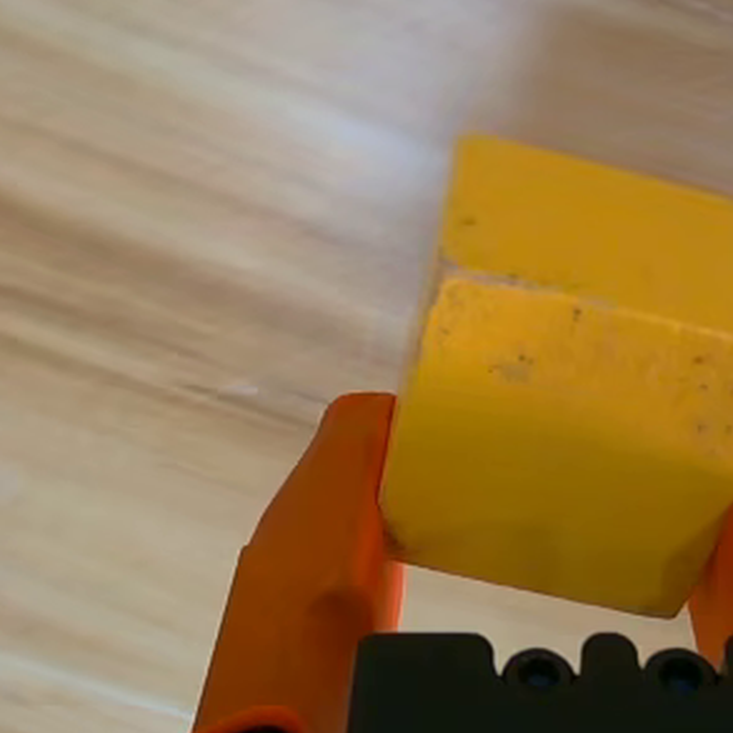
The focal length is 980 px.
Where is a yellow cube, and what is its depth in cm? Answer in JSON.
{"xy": [591, 401], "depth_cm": 10.9}
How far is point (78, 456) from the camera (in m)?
0.212
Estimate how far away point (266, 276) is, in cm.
18.6
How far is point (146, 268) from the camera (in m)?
0.188
